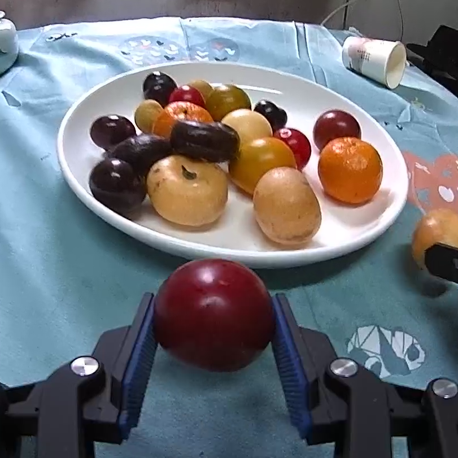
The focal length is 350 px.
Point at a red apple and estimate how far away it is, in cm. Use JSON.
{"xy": [214, 319], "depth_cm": 9.5}
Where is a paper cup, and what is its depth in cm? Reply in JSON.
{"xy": [380, 61], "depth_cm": 40.7}
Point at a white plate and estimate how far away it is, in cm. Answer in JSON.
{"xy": [236, 238], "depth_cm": 19.8}
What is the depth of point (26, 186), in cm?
22.1
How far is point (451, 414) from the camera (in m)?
0.054
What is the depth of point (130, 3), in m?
0.896
